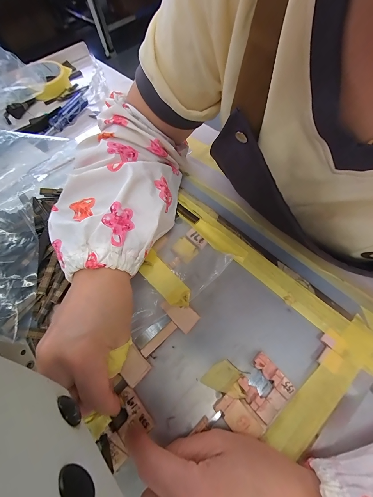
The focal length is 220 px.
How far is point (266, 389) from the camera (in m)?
0.175
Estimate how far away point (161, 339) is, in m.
0.198
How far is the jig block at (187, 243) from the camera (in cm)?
24.3
